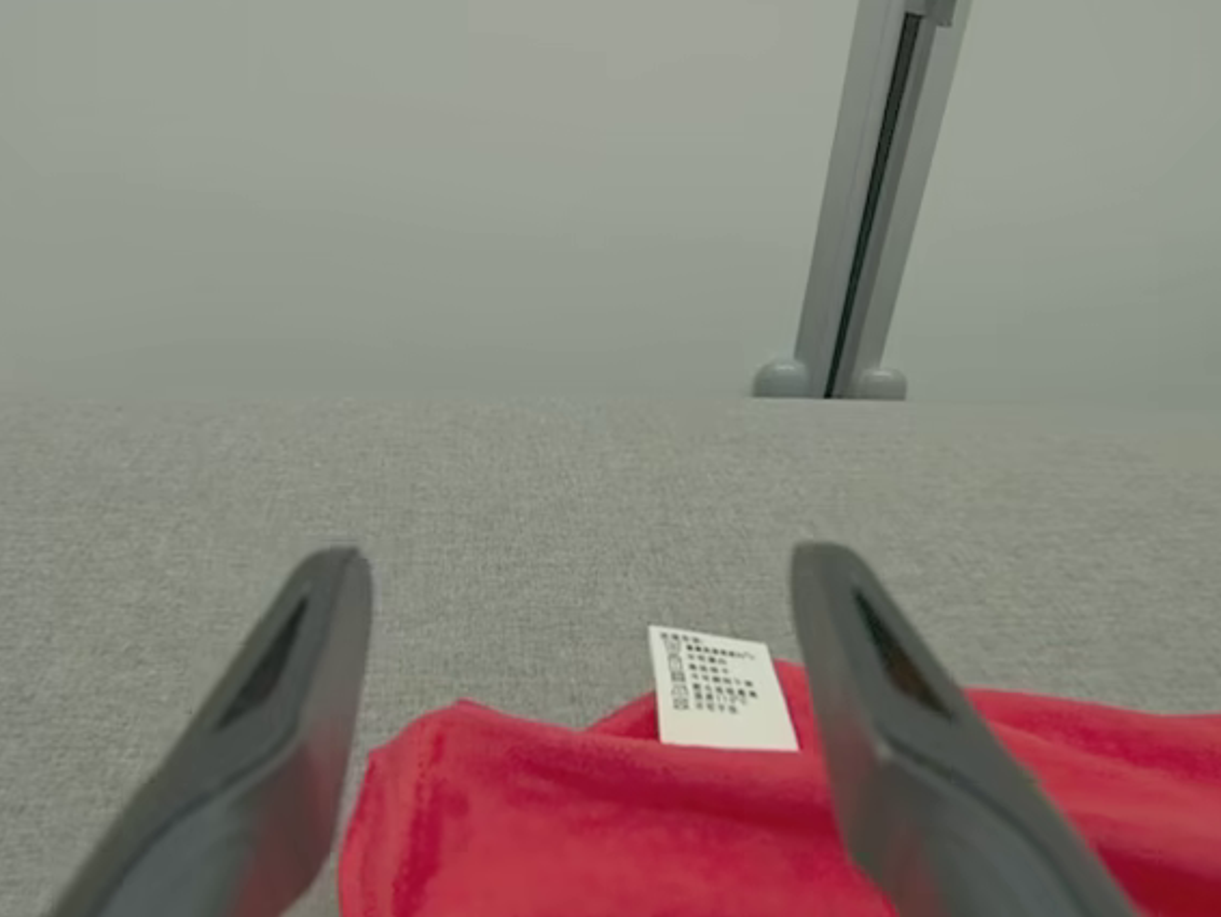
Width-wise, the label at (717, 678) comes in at 0.024 metres.
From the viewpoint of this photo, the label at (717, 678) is 0.208 metres away.
